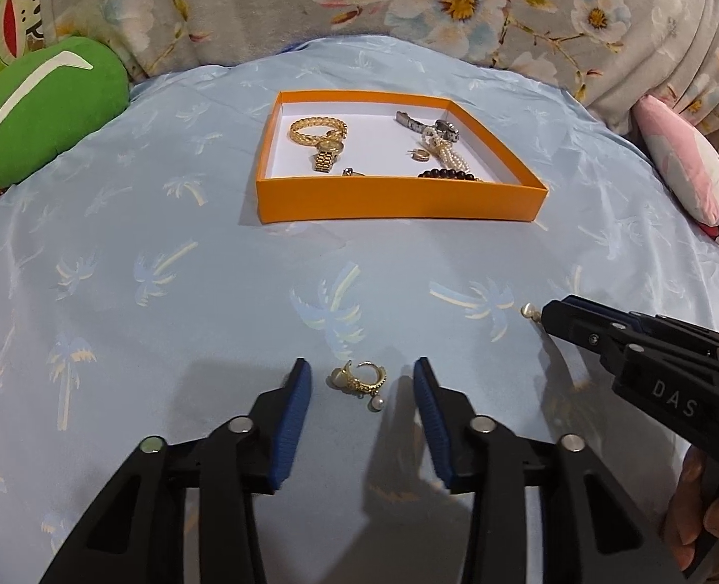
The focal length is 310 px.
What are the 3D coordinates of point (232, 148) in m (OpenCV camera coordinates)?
(-0.118, -0.133, 0.250)

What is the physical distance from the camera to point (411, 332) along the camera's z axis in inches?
5.75

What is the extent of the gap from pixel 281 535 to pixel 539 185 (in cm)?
26.5

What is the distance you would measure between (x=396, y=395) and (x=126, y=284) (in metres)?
0.161

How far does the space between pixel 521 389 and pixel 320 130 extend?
28.3 centimetres

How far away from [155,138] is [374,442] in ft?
1.211

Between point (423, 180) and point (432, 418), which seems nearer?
point (432, 418)

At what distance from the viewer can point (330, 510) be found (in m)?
0.094

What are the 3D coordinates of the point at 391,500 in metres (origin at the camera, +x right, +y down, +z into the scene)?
(0.012, 0.079, 0.098)

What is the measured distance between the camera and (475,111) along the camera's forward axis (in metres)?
0.365

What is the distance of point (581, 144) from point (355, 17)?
0.437 metres

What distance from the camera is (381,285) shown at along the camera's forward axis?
0.533 feet

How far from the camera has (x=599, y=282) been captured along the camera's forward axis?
182 mm

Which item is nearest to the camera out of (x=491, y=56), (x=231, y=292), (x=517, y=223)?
(x=231, y=292)

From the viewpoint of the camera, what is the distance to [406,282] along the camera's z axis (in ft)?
0.542

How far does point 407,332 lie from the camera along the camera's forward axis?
0.146 meters

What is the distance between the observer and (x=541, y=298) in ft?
0.549

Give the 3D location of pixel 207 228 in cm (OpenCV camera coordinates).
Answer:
(-9.7, -4.0, 18.0)

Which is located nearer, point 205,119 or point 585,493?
point 585,493

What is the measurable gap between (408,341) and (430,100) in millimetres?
309

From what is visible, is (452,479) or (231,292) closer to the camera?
(452,479)

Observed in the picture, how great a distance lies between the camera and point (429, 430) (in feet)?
0.297

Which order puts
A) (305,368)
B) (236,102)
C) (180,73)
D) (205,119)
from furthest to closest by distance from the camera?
(180,73) → (236,102) → (205,119) → (305,368)
